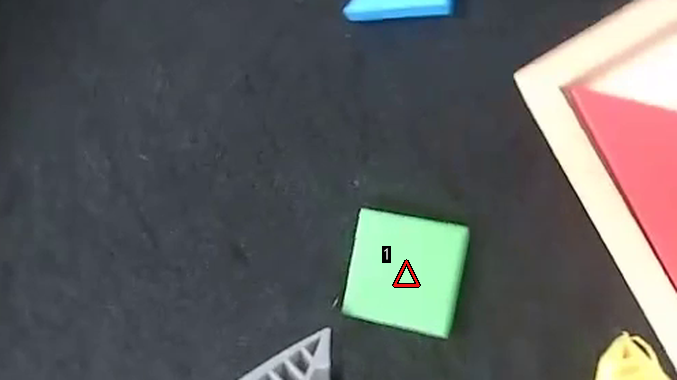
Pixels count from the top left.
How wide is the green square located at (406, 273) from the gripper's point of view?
About 36 millimeters.
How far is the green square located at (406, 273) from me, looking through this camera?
About 194 millimeters.
